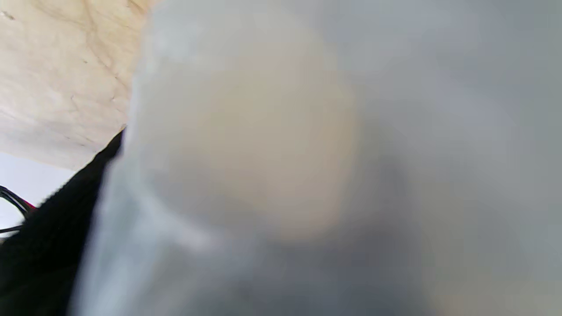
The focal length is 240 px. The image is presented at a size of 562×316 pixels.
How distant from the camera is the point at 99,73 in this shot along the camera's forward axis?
0.173m

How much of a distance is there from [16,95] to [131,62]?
0.588 feet

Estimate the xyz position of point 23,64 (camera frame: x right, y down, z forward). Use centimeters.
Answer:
(-19.0, -7.7, 17.7)

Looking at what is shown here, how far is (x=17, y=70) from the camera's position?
185 millimetres

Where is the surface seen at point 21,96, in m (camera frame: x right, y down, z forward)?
(-0.254, -0.070, 0.235)

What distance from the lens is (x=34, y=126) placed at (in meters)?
0.330

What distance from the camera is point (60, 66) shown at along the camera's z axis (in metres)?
0.173

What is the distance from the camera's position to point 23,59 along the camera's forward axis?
6.65 inches

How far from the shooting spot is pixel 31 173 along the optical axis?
0.635 metres

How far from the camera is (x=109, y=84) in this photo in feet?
0.616

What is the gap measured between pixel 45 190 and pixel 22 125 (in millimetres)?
441

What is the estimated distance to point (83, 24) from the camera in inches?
5.08

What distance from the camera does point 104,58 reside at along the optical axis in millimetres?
155

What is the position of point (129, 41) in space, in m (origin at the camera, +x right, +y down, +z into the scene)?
(-0.083, -0.071, 0.135)
